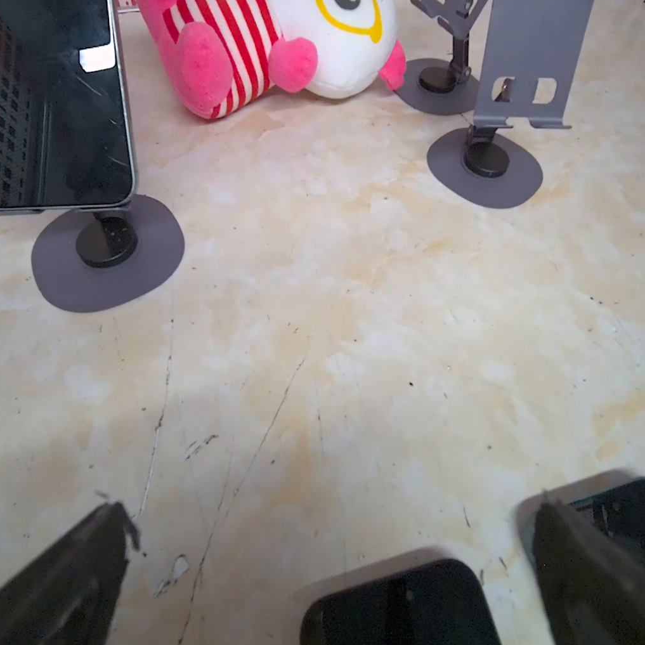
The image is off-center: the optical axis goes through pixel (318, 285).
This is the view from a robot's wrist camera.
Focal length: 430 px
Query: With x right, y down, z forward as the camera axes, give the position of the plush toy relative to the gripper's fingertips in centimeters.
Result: -2.5, -22.4, 21.2
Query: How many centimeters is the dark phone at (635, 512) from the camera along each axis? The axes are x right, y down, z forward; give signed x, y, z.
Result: 13.1, 9.1, 18.4
